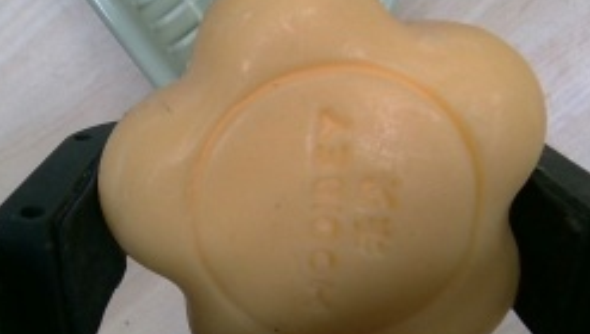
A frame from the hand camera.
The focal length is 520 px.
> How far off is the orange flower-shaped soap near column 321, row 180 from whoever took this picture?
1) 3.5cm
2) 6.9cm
2
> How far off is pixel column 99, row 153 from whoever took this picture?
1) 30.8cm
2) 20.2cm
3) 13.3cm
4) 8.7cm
4
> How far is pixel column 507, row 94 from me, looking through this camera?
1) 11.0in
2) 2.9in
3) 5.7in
2
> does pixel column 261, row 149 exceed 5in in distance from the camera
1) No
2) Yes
1
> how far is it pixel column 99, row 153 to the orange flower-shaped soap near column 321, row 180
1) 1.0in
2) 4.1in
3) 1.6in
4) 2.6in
3
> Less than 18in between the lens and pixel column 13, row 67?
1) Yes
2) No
1
